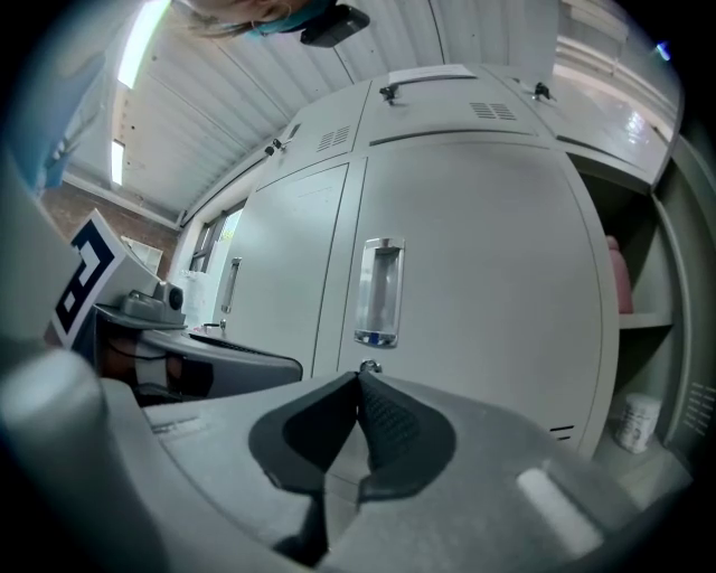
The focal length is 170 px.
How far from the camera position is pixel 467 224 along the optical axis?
14.2 centimetres

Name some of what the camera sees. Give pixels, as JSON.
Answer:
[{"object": "open locker door", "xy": [691, 336]}]

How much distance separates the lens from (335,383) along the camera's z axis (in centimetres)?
9.0

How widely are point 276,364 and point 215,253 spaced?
3.08m

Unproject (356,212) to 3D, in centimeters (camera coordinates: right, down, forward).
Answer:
(-0.3, -9.2, 19.8)

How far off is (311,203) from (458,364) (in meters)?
0.27

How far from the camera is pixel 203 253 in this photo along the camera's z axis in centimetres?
236.6

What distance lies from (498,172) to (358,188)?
0.566 ft

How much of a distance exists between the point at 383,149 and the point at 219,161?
9.382 feet

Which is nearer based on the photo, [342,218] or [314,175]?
[342,218]

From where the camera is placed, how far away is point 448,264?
0.14 meters

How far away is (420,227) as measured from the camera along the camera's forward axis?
0.16 m

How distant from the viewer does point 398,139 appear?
0.666ft

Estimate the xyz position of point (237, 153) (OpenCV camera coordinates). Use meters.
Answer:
(-1.557, -1.714, 1.557)

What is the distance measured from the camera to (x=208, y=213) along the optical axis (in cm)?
236.5

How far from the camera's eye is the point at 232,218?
7.286 feet

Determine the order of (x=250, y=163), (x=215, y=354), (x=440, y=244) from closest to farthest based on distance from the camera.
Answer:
(x=215, y=354), (x=440, y=244), (x=250, y=163)

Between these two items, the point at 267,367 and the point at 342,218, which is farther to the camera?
the point at 342,218
